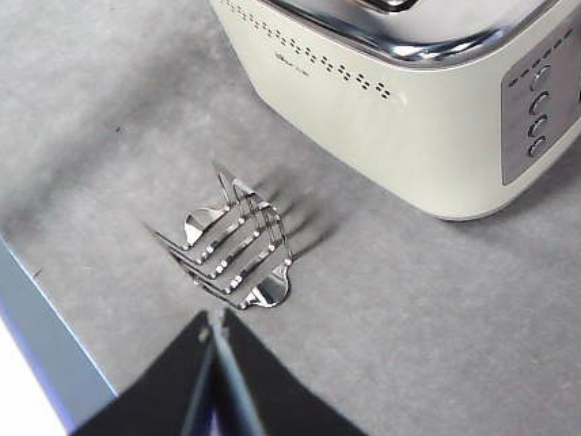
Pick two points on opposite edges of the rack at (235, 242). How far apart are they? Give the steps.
Physical size ≈ 8.7 cm
Edges: (199, 283), (279, 207)
Size in the image = √((279 - 199)² + (283 - 207)²) = 110 px
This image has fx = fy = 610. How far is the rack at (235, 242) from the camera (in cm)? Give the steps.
Distance from the camera = focal length · physical size / size in the image = 610 · 8.7 / 110 = 48.2 cm
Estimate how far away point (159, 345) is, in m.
0.465
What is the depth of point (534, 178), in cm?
39.2
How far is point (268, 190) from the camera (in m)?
0.497
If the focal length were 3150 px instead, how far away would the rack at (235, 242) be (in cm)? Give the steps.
Distance from the camera = focal length · physical size / size in the image = 3150 · 8.7 / 110 = 249.1 cm
